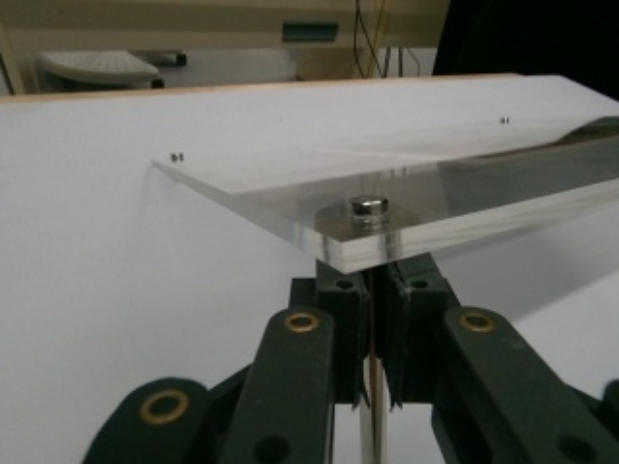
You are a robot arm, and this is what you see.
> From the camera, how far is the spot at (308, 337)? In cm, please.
6.9cm
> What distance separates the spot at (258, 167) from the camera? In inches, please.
11.0in
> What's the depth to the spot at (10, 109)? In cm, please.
31.1cm
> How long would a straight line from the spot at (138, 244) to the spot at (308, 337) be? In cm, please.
17.7cm
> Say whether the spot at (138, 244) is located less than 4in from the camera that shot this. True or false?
false
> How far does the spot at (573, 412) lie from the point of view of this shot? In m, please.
0.050m
